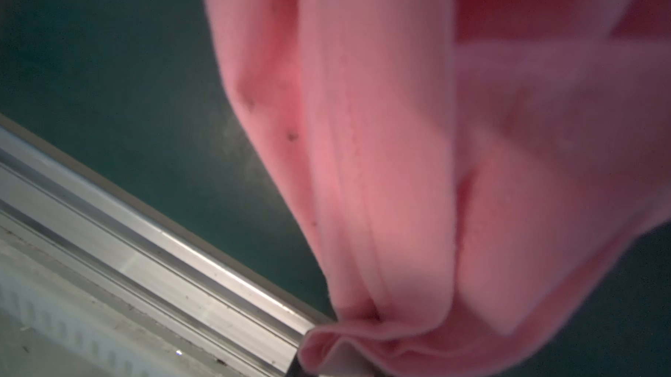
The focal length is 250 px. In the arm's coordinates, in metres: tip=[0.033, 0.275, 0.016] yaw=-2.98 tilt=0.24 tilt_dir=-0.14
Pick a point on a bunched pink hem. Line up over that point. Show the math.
Bunched pink hem: at (386, 341)
Spot straight below the gripper: (340, 331)
Gap right in the image ≈ 0.018 m
Gap up in the image ≈ 0.016 m (measured parallel to the ground, though from here the point appears below the landing spot)
Image right, in the arm's axes = (cos(yaw), sin(yaw)) = (cos(-2.98), sin(-2.98)) = (-0.987, -0.161)
Image up, in the arm's axes = (-sin(yaw), cos(yaw)) = (0.161, -0.987)
Move = gap right * image right + gap up * image up = 0.018 * (-0.987, -0.161) + 0.016 * (0.161, -0.987) = (-0.015, -0.019) m
Target = tip + move = (0.033, 0.275) + (-0.015, -0.019) = (0.018, 0.256) m
Distance to move = sqrt((-0.015)^2 + (-0.019)^2) = 0.024 m
Lined up to begin with (within 0.02 m)? 0.024 >= 0.02, so no
